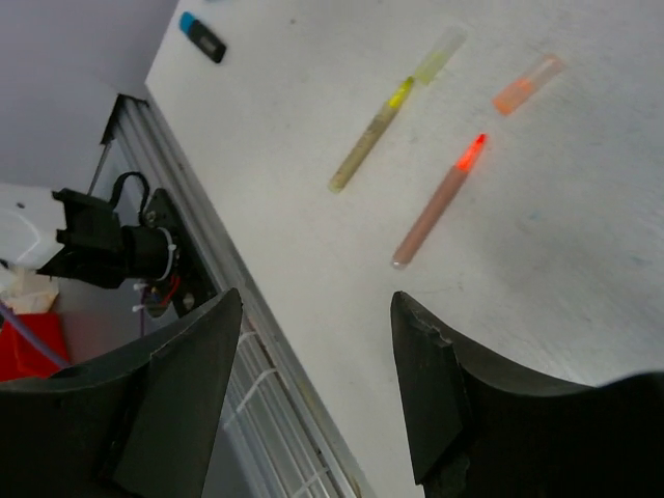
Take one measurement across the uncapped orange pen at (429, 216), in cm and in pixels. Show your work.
Actual span ≈ 10.5 cm
Edge pixels: (396, 266), (484, 134)
Span in the image = √((484 - 396)² + (266 - 134)²) = 159 px
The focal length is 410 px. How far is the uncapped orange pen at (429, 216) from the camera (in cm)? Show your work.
Depth = focal length · actual span / span in the image = 410 · 10.5 / 159 = 27.1 cm
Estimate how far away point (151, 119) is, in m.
0.614
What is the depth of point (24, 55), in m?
0.548
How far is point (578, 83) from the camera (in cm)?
22.9
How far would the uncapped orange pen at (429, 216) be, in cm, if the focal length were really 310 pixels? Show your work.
Depth = focal length · actual span / span in the image = 310 · 10.5 / 159 = 20.5 cm
